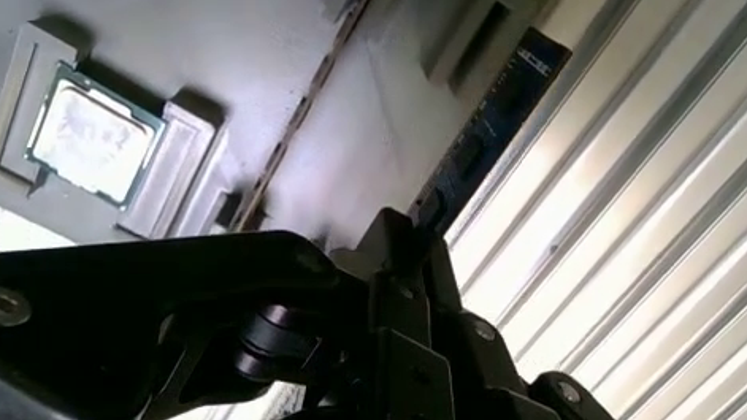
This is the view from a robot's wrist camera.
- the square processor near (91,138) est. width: 3.5 centimetres
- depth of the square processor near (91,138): 20.5 centimetres
